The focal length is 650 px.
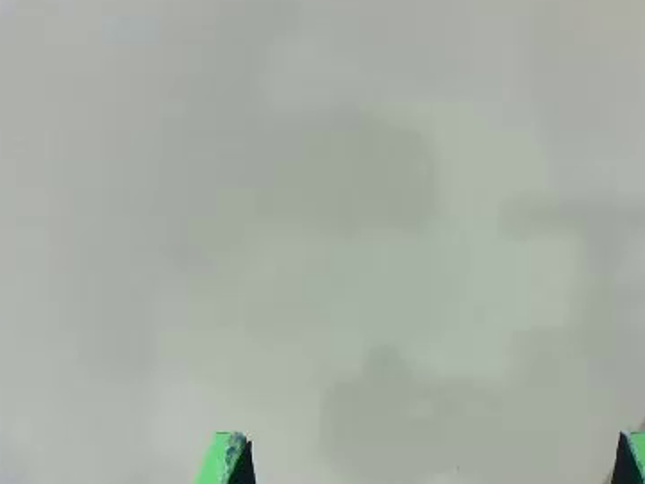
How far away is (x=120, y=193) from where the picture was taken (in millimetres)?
259

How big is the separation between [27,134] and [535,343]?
0.24 metres

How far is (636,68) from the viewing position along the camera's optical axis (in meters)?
0.28

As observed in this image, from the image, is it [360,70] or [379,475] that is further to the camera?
[360,70]

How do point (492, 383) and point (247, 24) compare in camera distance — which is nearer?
point (492, 383)

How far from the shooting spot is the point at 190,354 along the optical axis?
24.8 centimetres

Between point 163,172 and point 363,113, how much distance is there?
0.09m

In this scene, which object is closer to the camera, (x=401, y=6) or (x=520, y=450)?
(x=520, y=450)

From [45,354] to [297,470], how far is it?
0.371 feet

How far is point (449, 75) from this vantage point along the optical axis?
0.889 ft

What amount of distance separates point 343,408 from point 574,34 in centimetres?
20.0

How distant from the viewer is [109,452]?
0.24m

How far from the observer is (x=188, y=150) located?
26.2 centimetres

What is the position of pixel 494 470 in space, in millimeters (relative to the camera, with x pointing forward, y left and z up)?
(241, -67, -93)

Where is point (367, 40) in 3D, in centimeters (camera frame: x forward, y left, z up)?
(27.3, -1.8, 8.9)

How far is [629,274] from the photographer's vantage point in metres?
0.26

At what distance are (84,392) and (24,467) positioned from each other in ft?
0.14

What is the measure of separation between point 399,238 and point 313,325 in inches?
1.94

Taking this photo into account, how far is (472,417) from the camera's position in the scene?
0.24 meters

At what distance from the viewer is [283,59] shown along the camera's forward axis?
270 millimetres

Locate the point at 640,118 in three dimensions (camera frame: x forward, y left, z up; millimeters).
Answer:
(270, -147, 59)
